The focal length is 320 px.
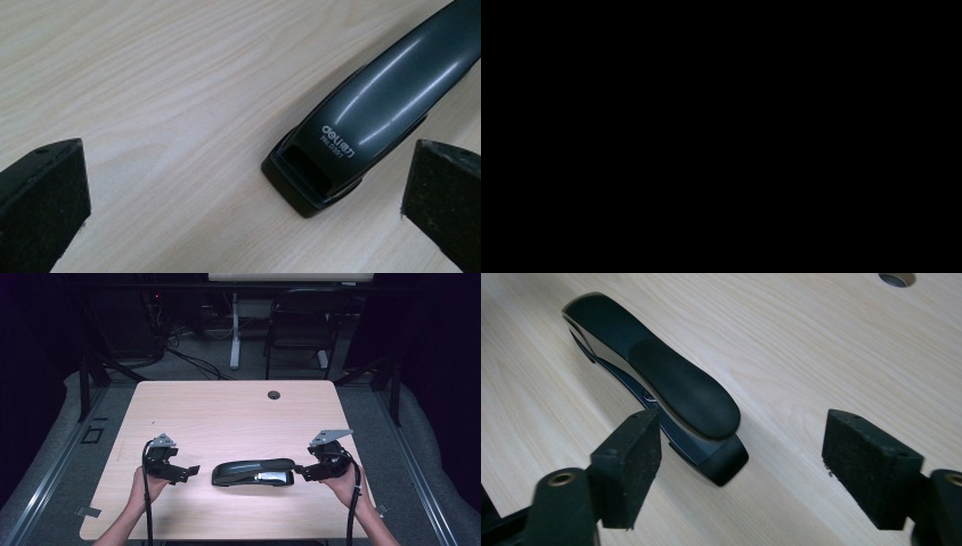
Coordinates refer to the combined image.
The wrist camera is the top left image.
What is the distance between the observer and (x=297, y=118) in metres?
0.232

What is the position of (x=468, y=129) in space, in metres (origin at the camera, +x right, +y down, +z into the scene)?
(0.180, -0.005, 0.263)

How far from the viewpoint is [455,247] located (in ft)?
0.257

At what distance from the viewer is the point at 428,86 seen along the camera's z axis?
0.180m

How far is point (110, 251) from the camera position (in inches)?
6.35

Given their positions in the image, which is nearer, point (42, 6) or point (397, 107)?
point (397, 107)

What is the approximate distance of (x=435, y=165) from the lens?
0.273 feet

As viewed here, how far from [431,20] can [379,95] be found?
0.204 ft

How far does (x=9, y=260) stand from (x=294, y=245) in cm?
15.2

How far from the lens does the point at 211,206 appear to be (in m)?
0.185

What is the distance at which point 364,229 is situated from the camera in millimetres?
200

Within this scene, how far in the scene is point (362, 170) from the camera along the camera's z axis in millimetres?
168

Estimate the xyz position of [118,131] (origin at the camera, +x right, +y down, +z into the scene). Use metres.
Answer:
(-0.076, -0.003, 0.196)

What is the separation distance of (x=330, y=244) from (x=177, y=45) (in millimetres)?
174

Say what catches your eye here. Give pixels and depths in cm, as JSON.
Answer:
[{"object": "glossy dark stapler", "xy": [384, 105], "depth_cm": 17.6}]

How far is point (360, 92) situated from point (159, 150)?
0.120m

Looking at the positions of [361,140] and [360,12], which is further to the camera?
[360,12]

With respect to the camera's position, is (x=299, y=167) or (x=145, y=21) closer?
(x=299, y=167)
